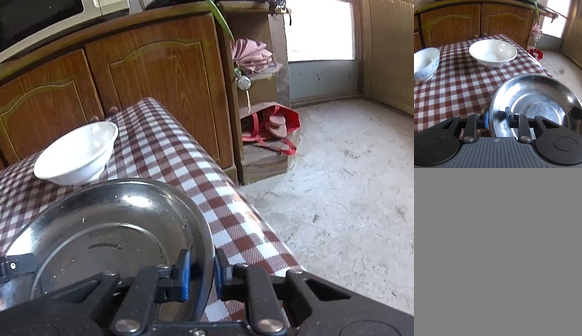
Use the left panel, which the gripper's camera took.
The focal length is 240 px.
the red bag seen at x=276, y=123 z distance from camera (inches):
39
the wide white bowl seen at x=79, y=153 z distance from camera (inches):
15
the microwave seen at x=50, y=15 z distance from camera (inches):
20
